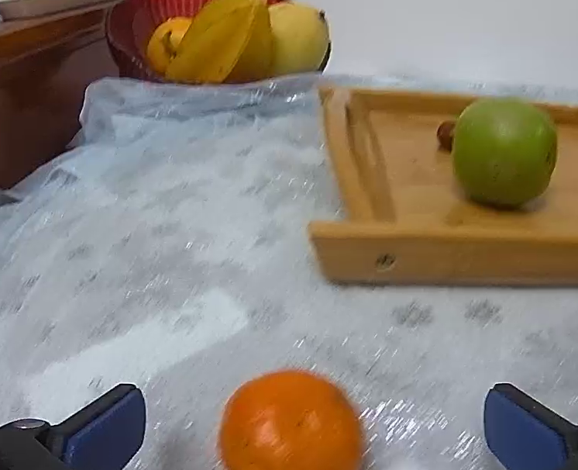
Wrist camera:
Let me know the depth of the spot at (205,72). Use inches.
Roughly 18.5 inches.
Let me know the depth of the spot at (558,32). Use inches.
Roughly 27.6 inches.
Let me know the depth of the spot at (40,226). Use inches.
Roughly 12.2 inches.
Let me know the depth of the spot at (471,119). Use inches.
Roughly 11.0 inches.
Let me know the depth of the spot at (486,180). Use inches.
Roughly 11.0 inches.
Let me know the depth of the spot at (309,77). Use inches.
Roughly 19.2 inches.
